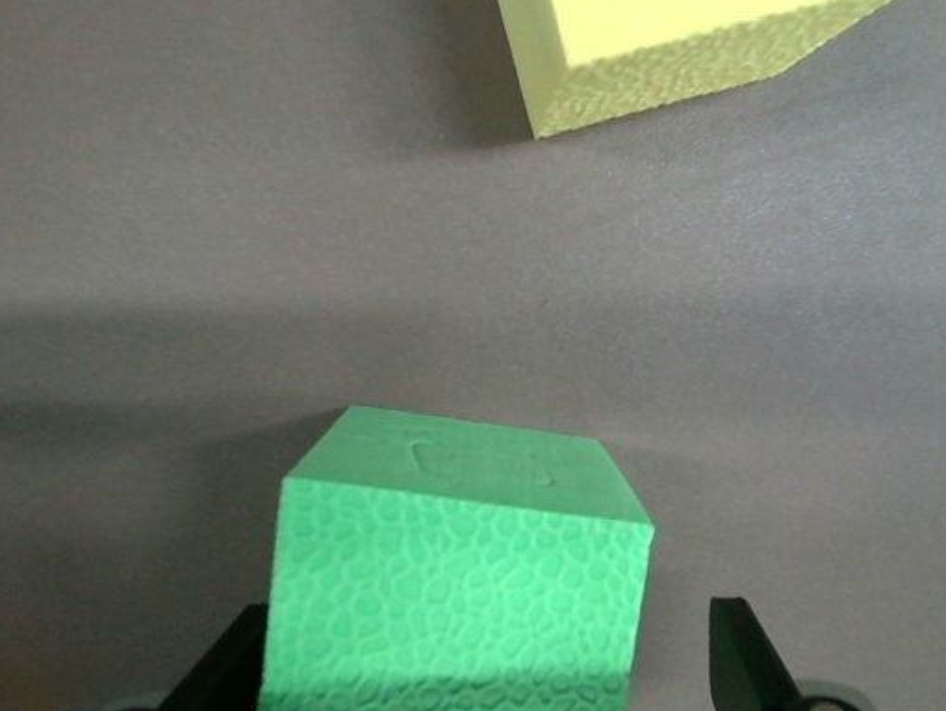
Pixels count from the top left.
The green block at pixel (460,563) stays where it is. Does the yellow block at pixel (639,6) need to be moved left or right to reach it?
1: left 2: right
=> 1: left
As the frame is displayed, does the yellow block at pixel (639,6) sit down or up from the green block at pixel (460,563)?
1: down 2: up
=> 2: up
